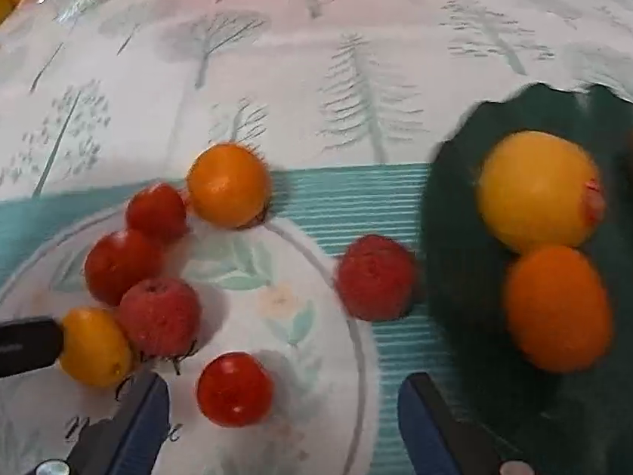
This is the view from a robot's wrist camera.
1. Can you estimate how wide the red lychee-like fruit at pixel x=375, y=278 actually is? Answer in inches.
Roughly 1.3in.
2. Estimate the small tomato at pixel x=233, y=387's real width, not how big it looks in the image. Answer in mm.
29mm, roughly.
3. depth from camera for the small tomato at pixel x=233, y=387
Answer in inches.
It's about 6.1in away.
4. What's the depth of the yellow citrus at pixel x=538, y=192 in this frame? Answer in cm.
15.6cm or so.
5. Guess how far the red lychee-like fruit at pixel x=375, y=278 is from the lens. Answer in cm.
Looks like 17.0cm.
